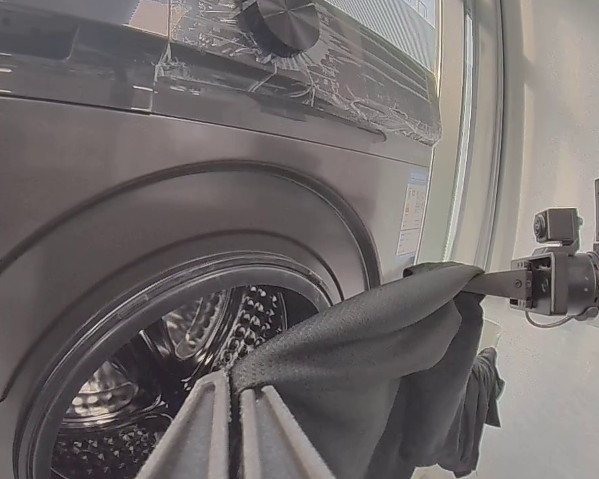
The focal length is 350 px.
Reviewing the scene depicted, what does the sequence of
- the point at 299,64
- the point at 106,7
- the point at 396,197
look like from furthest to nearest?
the point at 396,197 → the point at 299,64 → the point at 106,7

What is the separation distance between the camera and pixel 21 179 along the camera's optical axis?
126 mm

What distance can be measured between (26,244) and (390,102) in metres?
0.32

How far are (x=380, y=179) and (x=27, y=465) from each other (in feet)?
1.24

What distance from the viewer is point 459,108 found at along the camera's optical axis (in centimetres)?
197.0

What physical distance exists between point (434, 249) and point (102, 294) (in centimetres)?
215.6

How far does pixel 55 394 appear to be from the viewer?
0.545 ft

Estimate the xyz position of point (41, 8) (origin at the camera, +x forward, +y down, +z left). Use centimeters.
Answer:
(10.2, -10.0, 10.9)

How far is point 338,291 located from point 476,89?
7.261 feet

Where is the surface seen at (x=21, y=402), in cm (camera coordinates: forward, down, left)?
(15.3, 10.3, 15.6)

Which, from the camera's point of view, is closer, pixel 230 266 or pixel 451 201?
pixel 230 266

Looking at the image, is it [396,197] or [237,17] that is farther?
[396,197]

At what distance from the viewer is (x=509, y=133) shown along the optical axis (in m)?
2.10

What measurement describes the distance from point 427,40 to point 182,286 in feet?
6.80

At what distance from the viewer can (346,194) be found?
0.31 m

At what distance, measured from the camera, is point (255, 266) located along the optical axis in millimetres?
257

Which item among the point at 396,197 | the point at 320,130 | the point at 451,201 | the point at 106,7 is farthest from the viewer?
the point at 451,201

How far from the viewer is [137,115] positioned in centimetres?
15.9

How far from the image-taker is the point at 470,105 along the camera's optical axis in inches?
79.99

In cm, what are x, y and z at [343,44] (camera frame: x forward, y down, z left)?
(26.6, -16.1, -4.2)

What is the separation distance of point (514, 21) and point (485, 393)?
7.893ft

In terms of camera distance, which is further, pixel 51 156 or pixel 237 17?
pixel 237 17

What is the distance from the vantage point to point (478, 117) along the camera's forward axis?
2.03 meters
